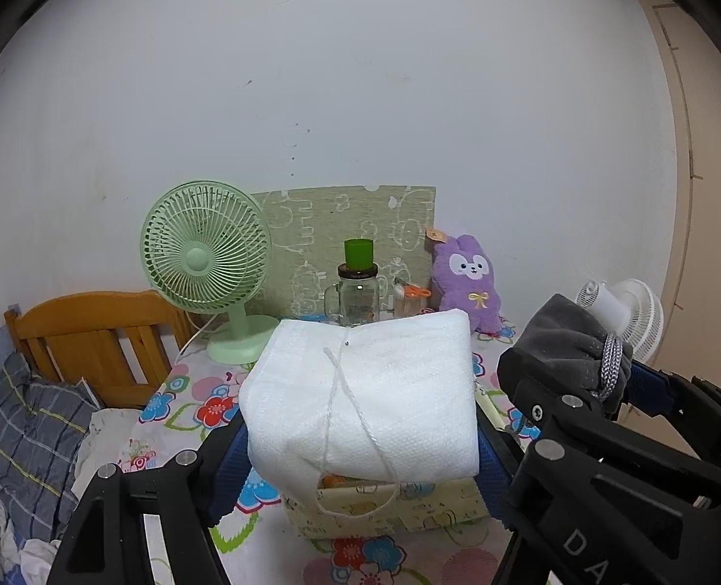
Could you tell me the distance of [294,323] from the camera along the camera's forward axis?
0.409 feet

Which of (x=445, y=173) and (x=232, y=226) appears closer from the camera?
(x=232, y=226)

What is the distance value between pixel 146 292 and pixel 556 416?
0.772 metres

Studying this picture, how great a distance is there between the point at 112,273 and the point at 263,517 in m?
0.693

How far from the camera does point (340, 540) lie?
20.8cm

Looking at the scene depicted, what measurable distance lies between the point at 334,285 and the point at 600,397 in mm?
605

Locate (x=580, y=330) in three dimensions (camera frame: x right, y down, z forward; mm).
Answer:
(93, 14, 101)

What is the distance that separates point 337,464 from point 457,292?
0.527 m

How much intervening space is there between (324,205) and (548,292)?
0.638 m

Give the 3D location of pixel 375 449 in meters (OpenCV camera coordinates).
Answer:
(0.005, 0.046, 0.080)

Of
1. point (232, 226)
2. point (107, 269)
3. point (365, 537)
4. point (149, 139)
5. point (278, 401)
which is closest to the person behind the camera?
point (278, 401)

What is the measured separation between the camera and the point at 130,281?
586 millimetres

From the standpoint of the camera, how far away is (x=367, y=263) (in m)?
0.519

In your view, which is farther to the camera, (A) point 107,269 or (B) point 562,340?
(A) point 107,269

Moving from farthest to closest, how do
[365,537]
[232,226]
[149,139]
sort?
1. [149,139]
2. [232,226]
3. [365,537]

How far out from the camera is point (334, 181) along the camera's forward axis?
58.5 cm

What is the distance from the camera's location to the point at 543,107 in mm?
540

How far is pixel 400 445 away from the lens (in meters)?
0.080

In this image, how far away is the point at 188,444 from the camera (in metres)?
0.312

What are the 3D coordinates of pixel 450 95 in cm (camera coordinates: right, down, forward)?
(19.2, -43.4, 52.9)

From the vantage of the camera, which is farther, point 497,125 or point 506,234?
point 506,234

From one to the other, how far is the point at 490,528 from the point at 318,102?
2.372 feet

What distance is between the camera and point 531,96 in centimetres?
53.0
